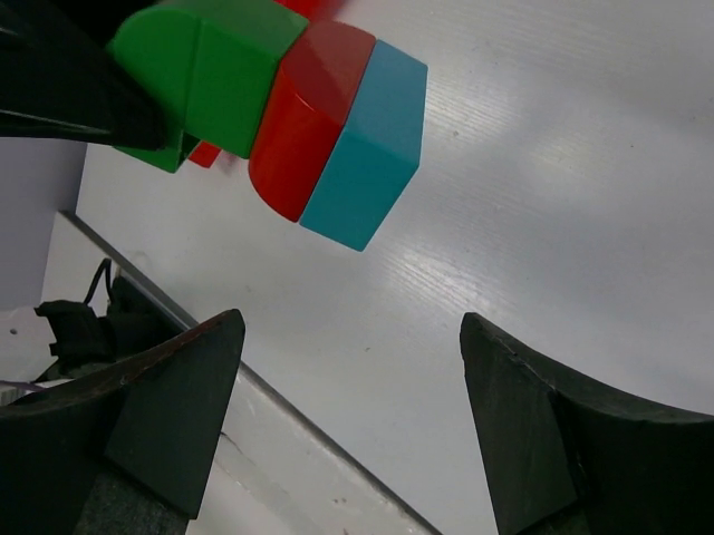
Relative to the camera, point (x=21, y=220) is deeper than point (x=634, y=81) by 38.5 centimetres.
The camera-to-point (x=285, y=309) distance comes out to 47.0 centimetres.
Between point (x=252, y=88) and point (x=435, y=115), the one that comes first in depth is point (x=252, y=88).
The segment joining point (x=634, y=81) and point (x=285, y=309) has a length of 36.3 centimetres.
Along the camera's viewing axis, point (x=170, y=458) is 9.6 centimetres out.
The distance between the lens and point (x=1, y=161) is 61.8 centimetres.
